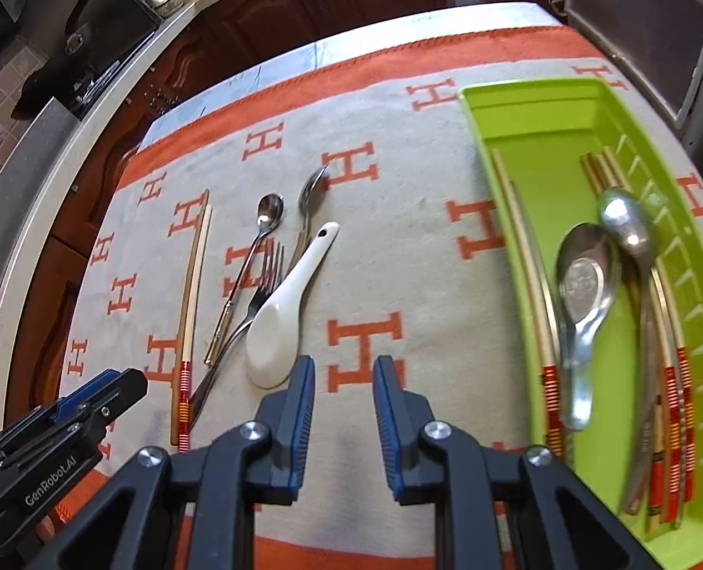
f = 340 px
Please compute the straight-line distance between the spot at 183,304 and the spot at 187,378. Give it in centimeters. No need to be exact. 6
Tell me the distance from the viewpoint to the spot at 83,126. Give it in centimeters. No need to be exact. 41
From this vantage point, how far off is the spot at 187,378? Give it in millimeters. 223
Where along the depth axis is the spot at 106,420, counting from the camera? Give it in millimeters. 133
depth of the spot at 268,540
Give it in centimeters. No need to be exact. 16
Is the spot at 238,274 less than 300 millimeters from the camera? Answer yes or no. Yes
